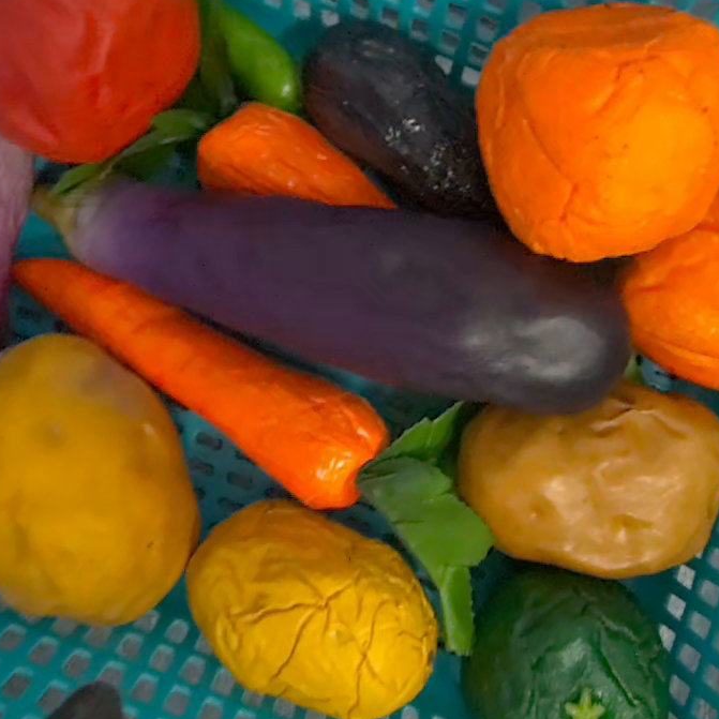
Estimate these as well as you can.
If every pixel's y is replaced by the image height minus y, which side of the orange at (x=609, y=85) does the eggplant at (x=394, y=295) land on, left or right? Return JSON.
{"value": "left"}
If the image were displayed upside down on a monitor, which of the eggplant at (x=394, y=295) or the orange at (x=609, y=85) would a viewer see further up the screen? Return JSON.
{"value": "the eggplant"}
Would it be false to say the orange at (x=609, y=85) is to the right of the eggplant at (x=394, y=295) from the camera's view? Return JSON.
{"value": "no"}
